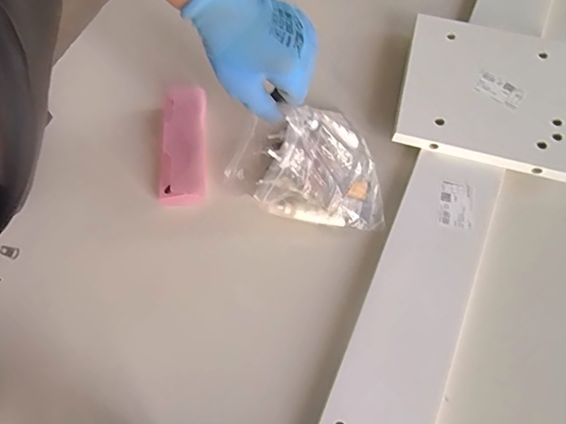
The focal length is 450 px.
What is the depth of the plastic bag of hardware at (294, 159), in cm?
49.9
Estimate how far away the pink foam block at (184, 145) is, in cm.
55.4
